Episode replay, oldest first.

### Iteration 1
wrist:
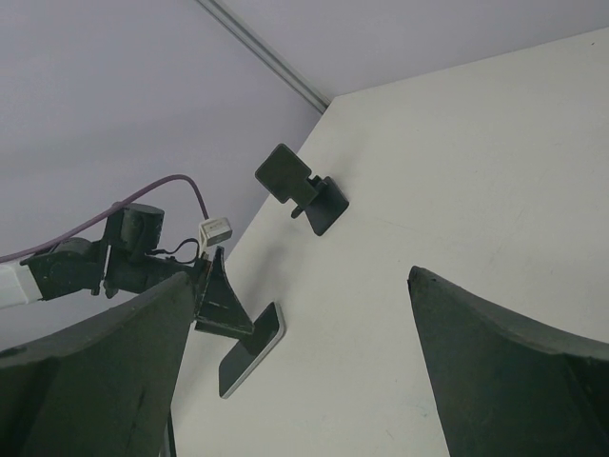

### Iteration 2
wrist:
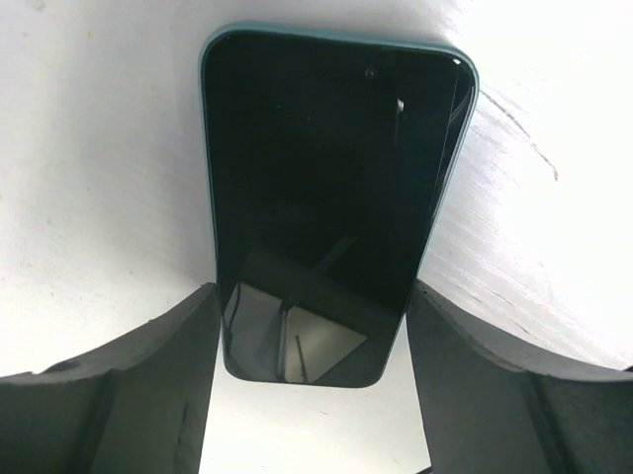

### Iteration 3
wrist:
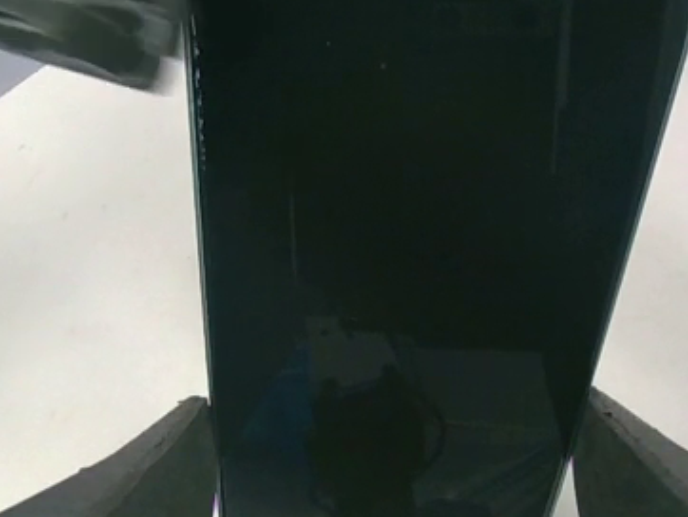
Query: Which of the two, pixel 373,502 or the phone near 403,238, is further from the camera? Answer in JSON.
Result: {"estimate": "pixel 373,502"}
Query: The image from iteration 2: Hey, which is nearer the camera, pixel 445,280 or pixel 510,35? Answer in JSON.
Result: {"estimate": "pixel 510,35"}
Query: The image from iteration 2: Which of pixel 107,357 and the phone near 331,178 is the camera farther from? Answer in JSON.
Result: {"estimate": "phone near 331,178"}
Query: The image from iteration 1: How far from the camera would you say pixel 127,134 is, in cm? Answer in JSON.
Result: {"estimate_cm": 76.5}
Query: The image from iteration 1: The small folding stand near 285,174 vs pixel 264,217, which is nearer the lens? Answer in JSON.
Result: {"estimate": "small folding stand near 285,174"}
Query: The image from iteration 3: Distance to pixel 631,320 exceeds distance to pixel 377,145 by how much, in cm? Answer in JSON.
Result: {"estimate_cm": 26.1}
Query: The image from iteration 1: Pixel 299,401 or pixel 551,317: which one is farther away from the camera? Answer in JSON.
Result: {"estimate": "pixel 299,401"}
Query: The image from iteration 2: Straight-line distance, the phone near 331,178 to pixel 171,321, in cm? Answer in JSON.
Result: {"estimate_cm": 6.0}
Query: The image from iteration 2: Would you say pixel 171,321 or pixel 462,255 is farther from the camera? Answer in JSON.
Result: {"estimate": "pixel 462,255"}
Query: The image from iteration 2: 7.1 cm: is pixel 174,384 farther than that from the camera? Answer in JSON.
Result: {"estimate": true}
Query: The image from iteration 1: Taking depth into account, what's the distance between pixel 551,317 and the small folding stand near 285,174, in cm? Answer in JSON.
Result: {"estimate_cm": 38.7}
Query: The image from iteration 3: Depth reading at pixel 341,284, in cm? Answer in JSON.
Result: {"estimate_cm": 12.7}
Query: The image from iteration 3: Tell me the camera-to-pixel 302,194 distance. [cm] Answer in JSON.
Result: {"estimate_cm": 12.0}
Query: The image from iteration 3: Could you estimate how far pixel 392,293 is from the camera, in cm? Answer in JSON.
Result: {"estimate_cm": 12.6}
